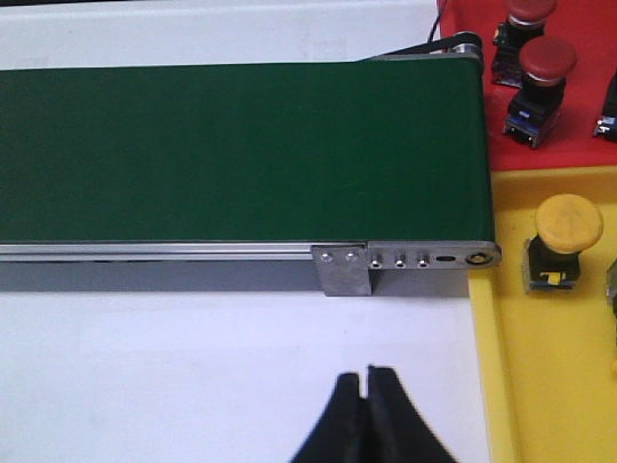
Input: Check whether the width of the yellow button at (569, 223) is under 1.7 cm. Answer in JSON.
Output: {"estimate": false}
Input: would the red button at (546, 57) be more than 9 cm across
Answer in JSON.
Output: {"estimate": false}
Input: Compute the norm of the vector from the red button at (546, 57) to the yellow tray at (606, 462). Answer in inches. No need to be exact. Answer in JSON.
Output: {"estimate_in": 10}
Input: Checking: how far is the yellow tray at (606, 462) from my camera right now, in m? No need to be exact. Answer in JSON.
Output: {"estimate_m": 0.33}
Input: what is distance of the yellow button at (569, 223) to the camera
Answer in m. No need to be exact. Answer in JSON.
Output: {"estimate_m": 0.33}
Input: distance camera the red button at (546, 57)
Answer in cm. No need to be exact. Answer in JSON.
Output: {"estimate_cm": 39}
